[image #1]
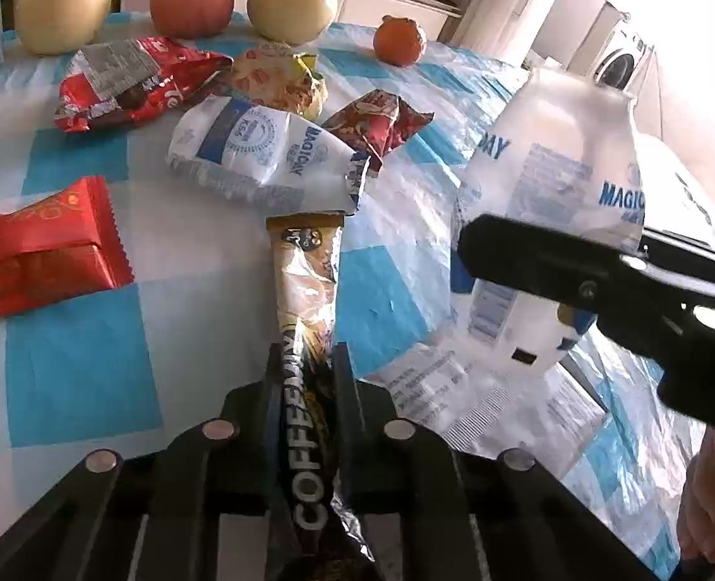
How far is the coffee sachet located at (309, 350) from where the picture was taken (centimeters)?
Approximately 11.2 centimeters
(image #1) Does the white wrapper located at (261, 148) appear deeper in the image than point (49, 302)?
Yes
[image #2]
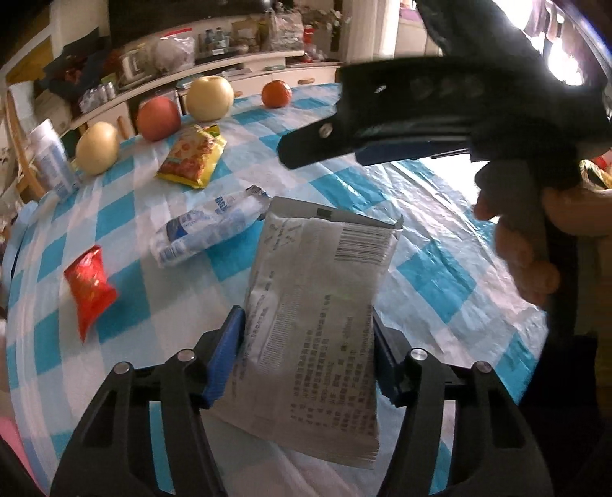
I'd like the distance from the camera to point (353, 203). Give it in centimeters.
Approximately 20.1 centimeters
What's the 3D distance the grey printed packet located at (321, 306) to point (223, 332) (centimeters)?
Approximately 4.4 centimeters
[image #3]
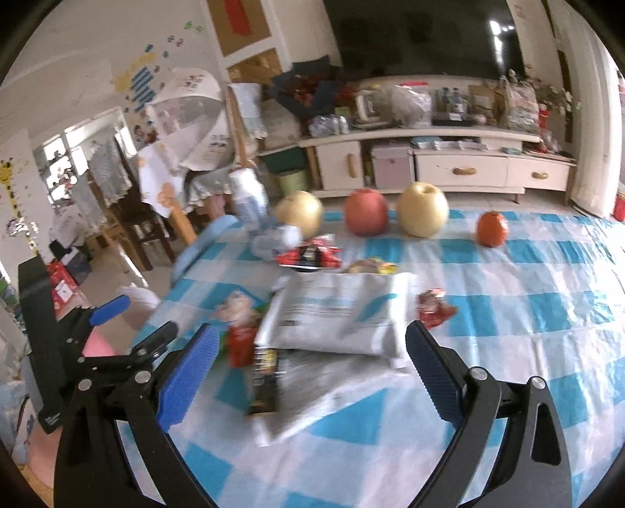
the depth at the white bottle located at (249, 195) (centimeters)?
Approximately 37.5 centimeters
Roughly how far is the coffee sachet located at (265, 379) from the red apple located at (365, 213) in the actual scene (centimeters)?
Approximately 25.9 centimeters
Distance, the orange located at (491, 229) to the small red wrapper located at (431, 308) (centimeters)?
Approximately 17.2 centimeters
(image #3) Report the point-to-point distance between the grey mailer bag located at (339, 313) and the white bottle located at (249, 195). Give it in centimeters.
Approximately 25.7 centimeters
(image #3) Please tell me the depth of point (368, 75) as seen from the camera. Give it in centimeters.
Approximately 110.7 centimeters
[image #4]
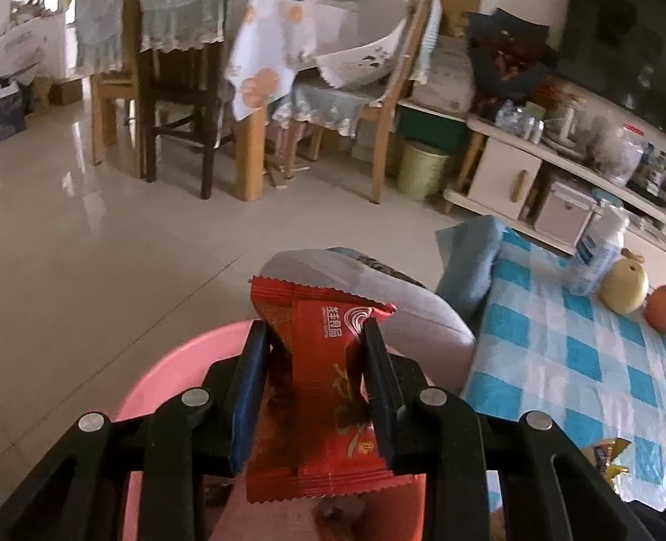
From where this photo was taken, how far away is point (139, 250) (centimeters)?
Approximately 103.4 centimeters
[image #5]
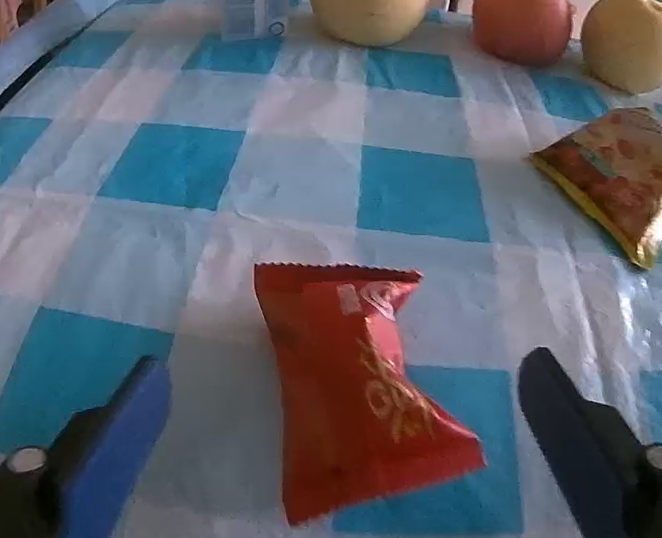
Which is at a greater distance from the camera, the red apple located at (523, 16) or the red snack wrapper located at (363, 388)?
The red apple
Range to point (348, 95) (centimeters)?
Approximately 25.3 centimeters
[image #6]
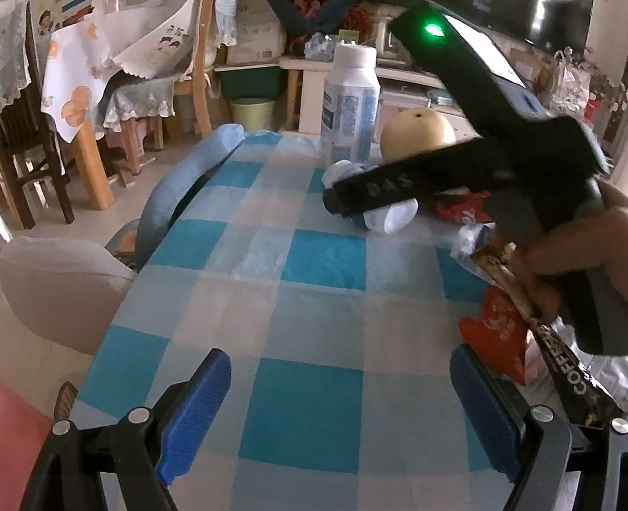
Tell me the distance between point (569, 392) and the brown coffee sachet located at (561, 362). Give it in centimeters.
Approximately 1.8 centimeters
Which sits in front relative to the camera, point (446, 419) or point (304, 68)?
Point (446, 419)
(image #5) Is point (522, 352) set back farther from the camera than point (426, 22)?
No
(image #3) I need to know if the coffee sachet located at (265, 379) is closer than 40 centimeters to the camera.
Yes
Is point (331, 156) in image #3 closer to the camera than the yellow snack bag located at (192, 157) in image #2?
No
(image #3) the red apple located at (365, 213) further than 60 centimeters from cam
No
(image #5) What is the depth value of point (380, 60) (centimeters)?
Approximately 28.2 centimeters
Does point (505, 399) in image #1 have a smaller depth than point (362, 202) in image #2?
Yes
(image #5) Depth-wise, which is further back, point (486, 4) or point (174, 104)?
Point (486, 4)
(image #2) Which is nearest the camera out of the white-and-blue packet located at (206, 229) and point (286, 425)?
Point (286, 425)
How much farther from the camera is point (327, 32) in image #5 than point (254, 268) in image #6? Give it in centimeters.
8.5 centimeters
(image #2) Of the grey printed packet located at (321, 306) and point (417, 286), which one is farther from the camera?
Point (417, 286)
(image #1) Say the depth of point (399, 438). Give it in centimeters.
Approximately 7.8 centimeters
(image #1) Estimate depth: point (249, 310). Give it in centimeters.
Approximately 13.9 centimeters
